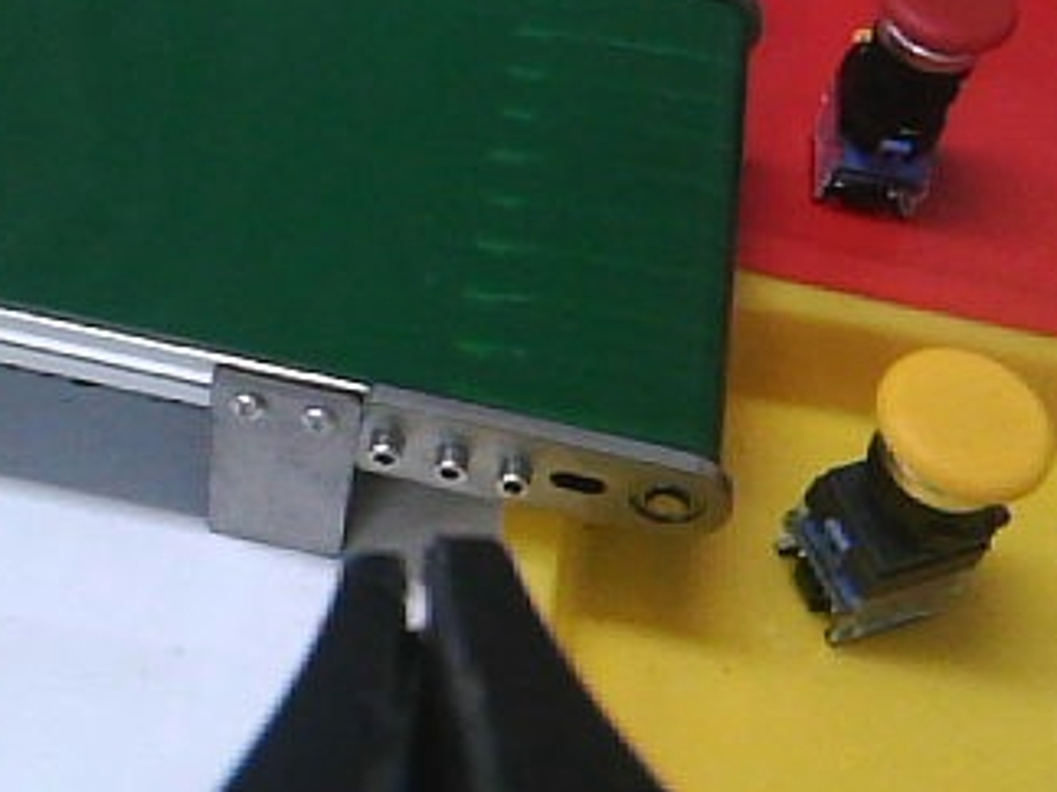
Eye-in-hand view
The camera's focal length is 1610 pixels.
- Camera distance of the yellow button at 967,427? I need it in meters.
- roughly 0.340 meters
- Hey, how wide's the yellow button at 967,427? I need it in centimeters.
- roughly 3.6 centimeters
